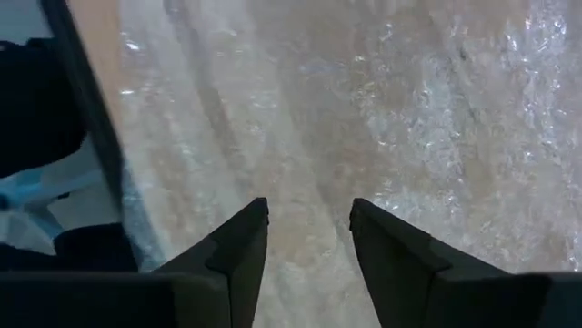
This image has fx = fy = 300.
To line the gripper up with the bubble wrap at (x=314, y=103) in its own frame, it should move 0.002 m to the right and 0.031 m up.
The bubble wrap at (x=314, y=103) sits 0.072 m from the gripper's fingertips.
